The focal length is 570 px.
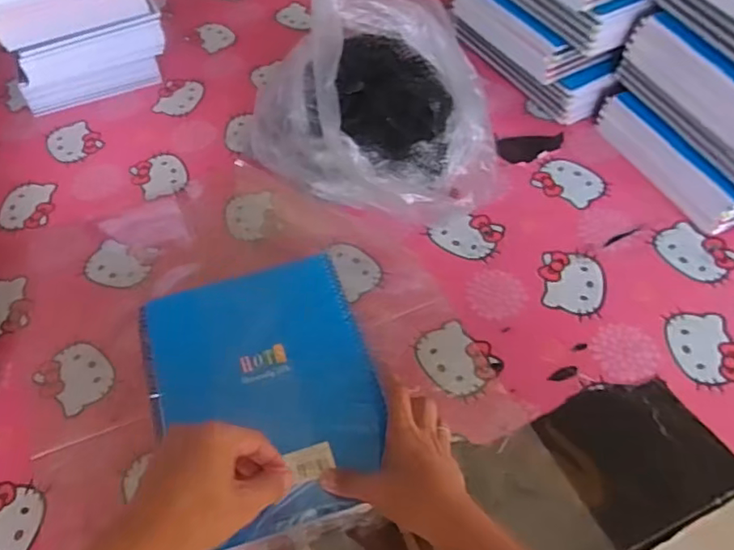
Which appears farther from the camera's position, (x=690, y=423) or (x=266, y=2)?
(x=266, y=2)

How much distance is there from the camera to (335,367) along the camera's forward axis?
55.1cm

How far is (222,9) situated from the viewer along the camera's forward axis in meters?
0.981

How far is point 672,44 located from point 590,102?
145 mm

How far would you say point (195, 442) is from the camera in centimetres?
38.1

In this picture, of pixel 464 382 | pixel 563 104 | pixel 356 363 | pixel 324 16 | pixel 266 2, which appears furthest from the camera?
pixel 266 2

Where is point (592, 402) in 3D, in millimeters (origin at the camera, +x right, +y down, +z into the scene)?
(218, 125, 608)

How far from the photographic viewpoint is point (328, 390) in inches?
21.31

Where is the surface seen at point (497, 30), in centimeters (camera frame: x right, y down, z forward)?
(17.9, -34.7, 82.0)

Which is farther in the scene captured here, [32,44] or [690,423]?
[32,44]

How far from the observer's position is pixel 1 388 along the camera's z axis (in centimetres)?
57.5

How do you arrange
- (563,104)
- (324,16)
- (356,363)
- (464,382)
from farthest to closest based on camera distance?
(563,104) > (324,16) > (464,382) > (356,363)

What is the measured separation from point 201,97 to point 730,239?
0.726 metres

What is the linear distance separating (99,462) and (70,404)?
73 millimetres

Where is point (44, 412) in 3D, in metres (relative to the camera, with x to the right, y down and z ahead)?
(-0.337, 0.144, 0.565)

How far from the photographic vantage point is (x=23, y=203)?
712mm

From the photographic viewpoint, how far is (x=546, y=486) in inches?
22.30

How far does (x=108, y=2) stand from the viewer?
73.3cm

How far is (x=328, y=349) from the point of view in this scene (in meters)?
0.559

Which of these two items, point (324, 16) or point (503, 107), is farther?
point (503, 107)

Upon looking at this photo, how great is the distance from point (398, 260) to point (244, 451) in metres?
0.343

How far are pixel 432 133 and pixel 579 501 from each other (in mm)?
437

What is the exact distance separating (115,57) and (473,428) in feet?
2.299
